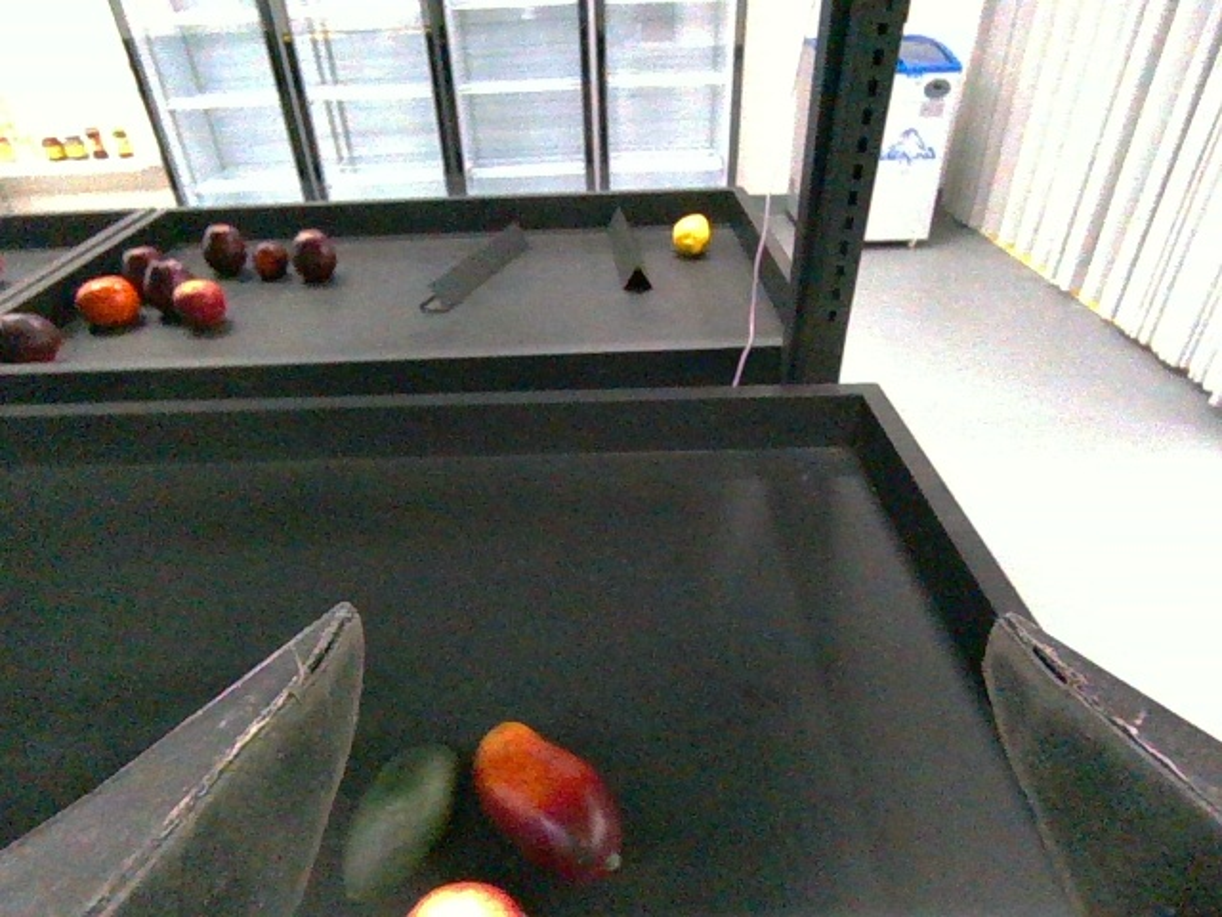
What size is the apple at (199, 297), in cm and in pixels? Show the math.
Actual size ≈ 7.6 cm
Endpoints: (199, 279), (199, 327)
Apparent size = 327 - 279 = 48 px
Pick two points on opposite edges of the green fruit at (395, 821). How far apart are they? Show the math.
Actual size ≈ 5.2 cm
Endpoints: (361, 799), (432, 844)
Apparent size = √((432 - 361)² + (844 - 799)²) = 84 px
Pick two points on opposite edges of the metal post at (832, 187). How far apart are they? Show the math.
Actual size ≈ 6.9 cm
Endpoints: (802, 182), (871, 195)
Apparent size = √((871 - 802)² + (195 - 182)²) = 70 px
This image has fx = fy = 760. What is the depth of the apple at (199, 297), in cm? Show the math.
Depth = focal length × actual size / apparent size = 760 × 7.6 / 48 = 120.3 cm
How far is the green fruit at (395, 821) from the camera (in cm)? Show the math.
Depth = focal length × actual size / apparent size = 760 × 5.2 / 84 = 47.0 cm
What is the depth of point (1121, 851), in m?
0.076
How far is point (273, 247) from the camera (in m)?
1.367
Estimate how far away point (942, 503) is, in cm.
67.4
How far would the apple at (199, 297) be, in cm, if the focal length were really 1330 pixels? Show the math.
Depth = focal length × actual size / apparent size = 1330 × 7.6 / 48 = 210.6 cm
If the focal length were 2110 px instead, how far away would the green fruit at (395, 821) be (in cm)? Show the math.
Depth = focal length × actual size / apparent size = 2110 × 5.2 / 84 = 130.6 cm
